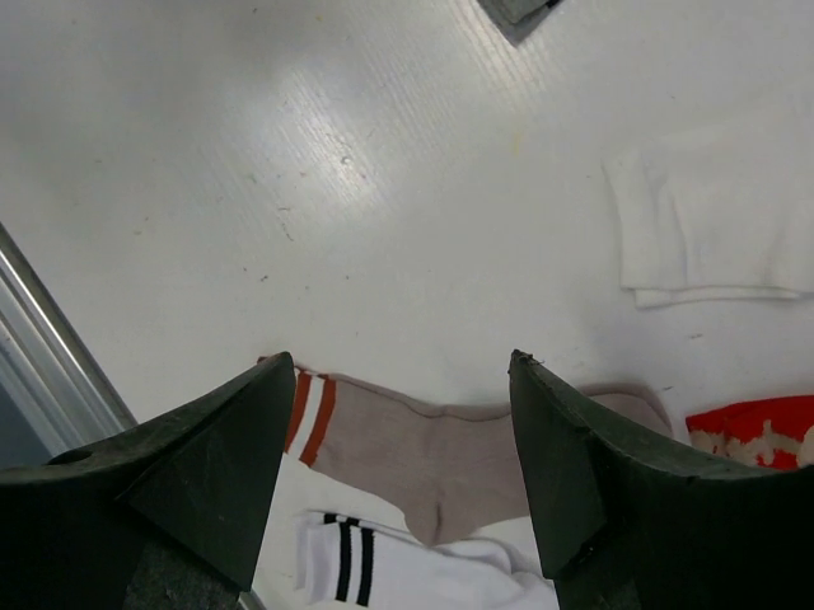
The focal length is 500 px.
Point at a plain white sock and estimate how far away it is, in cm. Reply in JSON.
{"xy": [714, 197], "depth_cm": 26.3}
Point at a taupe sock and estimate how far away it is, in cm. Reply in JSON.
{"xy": [441, 463], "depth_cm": 33.9}
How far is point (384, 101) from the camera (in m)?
0.303
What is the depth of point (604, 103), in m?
0.272
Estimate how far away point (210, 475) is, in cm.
9.1
